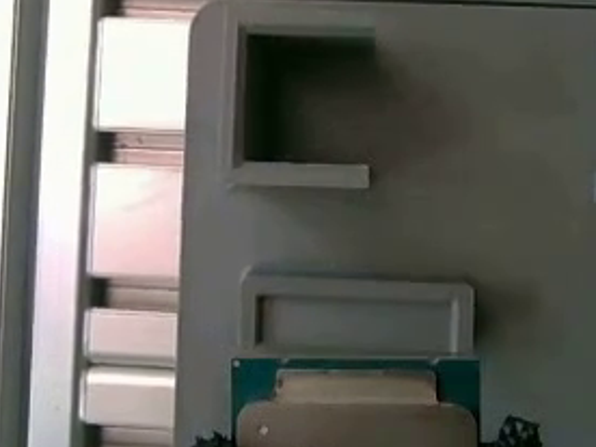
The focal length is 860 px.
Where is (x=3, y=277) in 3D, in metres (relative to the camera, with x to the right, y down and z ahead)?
(-0.081, 0.015, 0.240)

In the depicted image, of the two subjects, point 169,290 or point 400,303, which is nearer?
point 400,303

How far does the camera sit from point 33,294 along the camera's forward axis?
24.3cm

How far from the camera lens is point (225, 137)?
0.19 meters

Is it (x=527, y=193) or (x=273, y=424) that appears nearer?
(x=273, y=424)

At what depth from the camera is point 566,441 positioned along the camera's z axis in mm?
230

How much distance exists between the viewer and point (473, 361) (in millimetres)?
166

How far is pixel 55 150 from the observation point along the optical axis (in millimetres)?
236

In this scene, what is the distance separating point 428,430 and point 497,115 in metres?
0.10

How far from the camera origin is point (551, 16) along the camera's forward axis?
0.22m

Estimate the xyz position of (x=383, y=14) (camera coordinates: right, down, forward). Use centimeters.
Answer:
(2.3, -5.6, 22.3)

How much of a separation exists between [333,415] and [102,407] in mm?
104

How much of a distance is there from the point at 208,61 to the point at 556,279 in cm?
10.8

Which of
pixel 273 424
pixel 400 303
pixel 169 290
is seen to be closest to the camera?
pixel 273 424

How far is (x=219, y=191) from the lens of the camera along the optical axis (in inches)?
8.98

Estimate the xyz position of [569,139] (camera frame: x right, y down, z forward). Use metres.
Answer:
(0.071, -0.022, 0.223)

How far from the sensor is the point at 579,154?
8.77 inches

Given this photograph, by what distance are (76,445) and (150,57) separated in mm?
109

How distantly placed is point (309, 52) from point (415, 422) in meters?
0.10

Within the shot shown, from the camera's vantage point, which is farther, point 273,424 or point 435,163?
point 435,163

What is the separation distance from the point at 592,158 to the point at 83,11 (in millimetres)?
143

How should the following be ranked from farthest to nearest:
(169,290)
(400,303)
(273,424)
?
(169,290), (400,303), (273,424)

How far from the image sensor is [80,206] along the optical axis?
0.24 meters
